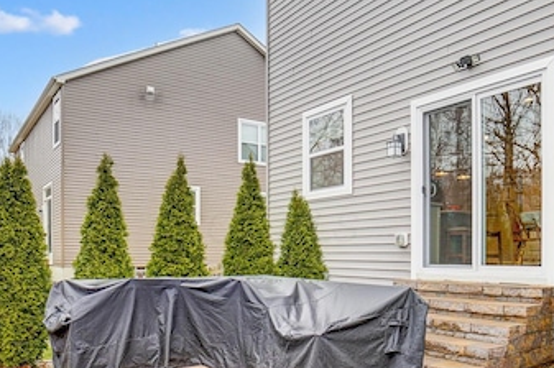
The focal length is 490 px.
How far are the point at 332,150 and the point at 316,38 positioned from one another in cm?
170

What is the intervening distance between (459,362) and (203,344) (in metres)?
2.03

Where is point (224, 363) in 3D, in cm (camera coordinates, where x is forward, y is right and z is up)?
(374, -41, -141)

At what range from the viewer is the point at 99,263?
5.57 meters

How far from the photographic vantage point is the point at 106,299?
3.81 m

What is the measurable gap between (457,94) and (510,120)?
623 millimetres

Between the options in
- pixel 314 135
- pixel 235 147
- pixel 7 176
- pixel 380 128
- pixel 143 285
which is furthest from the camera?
pixel 235 147

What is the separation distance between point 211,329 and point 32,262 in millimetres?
2337

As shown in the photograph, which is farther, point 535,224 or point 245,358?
point 535,224

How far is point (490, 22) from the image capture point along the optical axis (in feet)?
16.5

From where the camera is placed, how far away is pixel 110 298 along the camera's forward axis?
12.6 feet

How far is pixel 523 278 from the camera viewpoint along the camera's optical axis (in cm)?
451

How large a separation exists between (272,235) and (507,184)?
3.78m

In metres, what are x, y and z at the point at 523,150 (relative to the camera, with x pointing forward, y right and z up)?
(4.72, 2.27, 0.29)

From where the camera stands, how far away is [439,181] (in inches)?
213

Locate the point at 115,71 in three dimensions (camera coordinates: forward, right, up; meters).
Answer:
(12.96, -4.22, 2.90)

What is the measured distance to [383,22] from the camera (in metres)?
6.23

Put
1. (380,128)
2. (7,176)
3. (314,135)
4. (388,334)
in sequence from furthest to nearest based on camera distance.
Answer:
(314,135)
(380,128)
(7,176)
(388,334)

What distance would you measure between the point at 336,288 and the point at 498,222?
2.42 meters

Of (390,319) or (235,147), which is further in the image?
(235,147)

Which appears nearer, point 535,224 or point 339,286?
point 339,286

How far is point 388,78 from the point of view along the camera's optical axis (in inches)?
239

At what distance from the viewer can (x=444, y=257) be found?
5.26m
